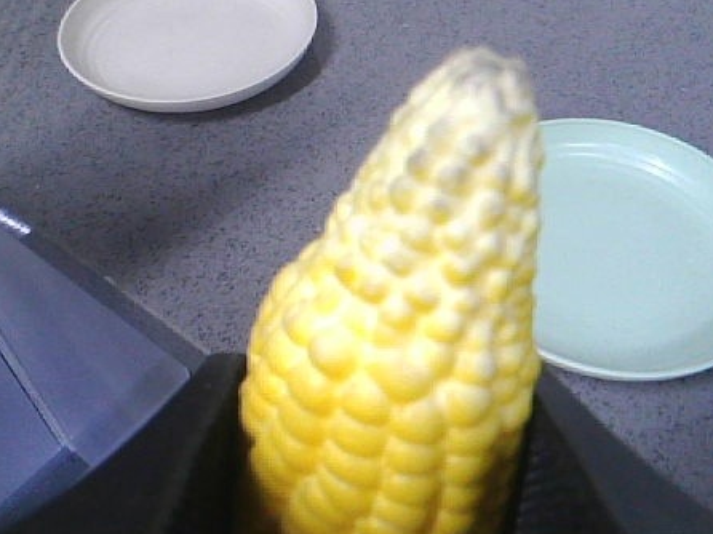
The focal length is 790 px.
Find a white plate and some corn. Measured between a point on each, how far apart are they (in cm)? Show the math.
White plate: pixel (183, 32), depth ≈ 64.5 cm
Corn: pixel (386, 395), depth ≈ 9.1 cm
Offset across the image ≈ 23.2 cm
Depth offset = 64.5 - 9.1 = 55.4 cm
Straight-line distance = √(offset across the image² + depth offset²) = √(23.2² + 55.4²) = 60.1 cm
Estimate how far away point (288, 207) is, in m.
0.522
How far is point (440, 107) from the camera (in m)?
0.090
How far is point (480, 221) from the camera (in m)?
0.089
